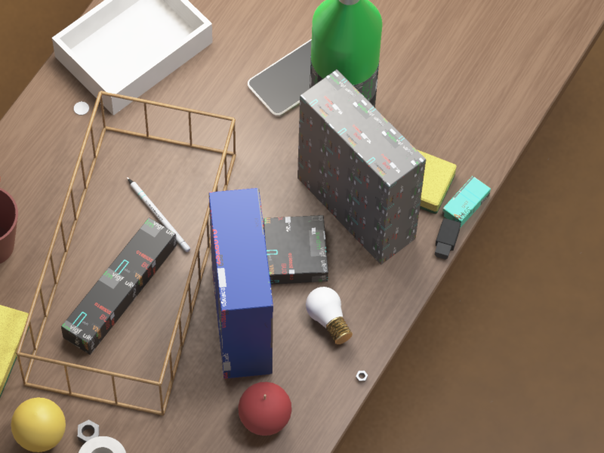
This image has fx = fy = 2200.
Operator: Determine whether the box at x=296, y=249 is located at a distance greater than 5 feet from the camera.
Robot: yes
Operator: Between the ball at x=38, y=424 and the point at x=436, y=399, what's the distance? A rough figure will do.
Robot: ~4 feet
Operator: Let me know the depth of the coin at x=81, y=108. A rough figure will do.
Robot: 10 feet, roughly.
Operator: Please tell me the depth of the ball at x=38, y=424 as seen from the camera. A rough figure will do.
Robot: Roughly 9 feet from the viewpoint.
